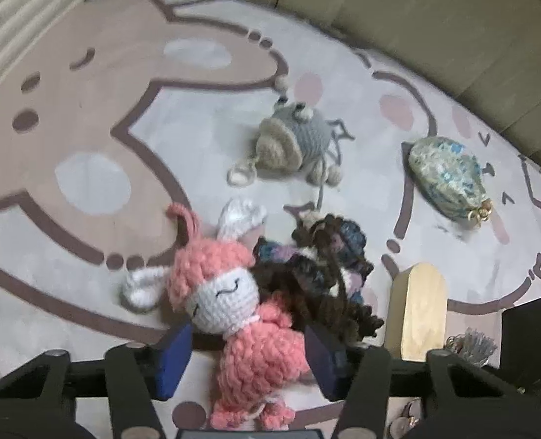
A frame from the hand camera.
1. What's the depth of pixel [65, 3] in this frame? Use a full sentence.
The depth at pixel [65, 3] is 12.1 inches.
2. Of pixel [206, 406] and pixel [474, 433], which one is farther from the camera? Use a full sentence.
Ranking pixel [474, 433] and pixel [206, 406] by depth, the farther comes out as pixel [206, 406].
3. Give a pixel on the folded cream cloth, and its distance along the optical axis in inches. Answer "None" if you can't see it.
None
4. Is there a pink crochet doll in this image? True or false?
True.
